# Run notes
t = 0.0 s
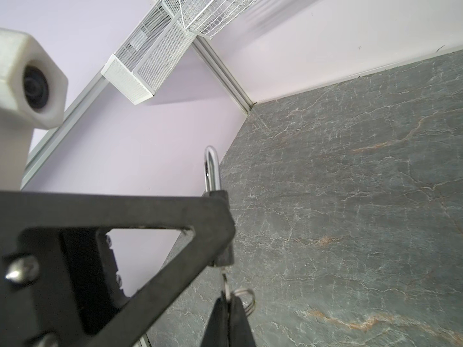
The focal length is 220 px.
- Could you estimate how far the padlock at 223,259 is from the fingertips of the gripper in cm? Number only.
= 2.5
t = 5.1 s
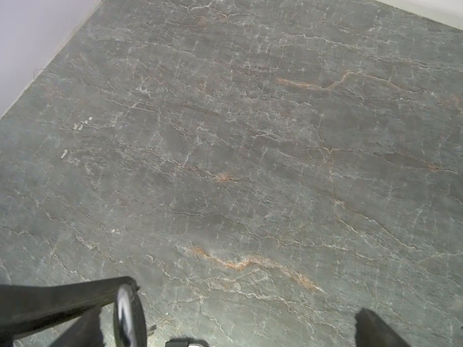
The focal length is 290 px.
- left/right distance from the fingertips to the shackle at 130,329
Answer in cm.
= 4.0 left
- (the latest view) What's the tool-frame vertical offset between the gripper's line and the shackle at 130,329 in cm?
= 2.7 down
